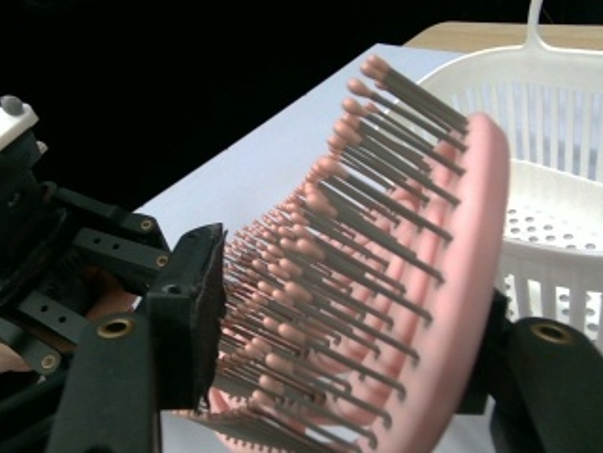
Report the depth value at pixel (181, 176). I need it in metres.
1.052 m.

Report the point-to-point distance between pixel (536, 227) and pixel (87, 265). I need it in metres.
0.250 m.

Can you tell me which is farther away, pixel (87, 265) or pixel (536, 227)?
Pixel (536, 227).

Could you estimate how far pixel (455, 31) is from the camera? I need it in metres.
0.522 m.

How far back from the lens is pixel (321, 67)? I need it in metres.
1.103 m.

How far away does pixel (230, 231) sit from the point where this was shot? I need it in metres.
0.374 m.

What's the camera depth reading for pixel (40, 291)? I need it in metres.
0.166 m.

